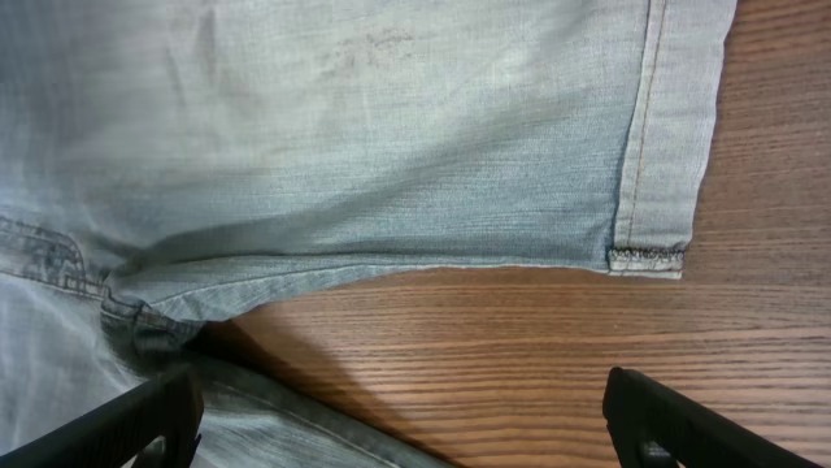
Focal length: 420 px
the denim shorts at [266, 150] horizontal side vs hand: Left
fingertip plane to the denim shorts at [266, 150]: 15.8 centimetres
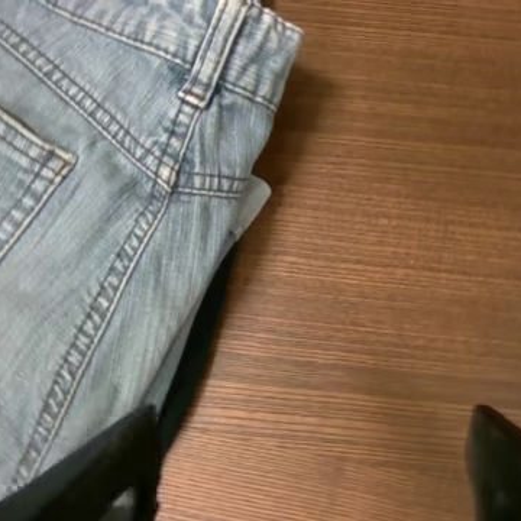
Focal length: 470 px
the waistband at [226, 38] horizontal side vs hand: Left
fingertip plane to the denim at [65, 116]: 15.0 centimetres
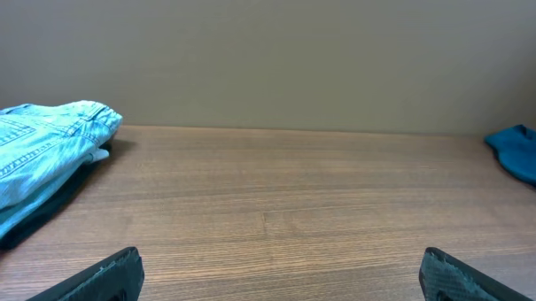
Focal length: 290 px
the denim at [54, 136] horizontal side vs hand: Left
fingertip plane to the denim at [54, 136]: 28.6 centimetres
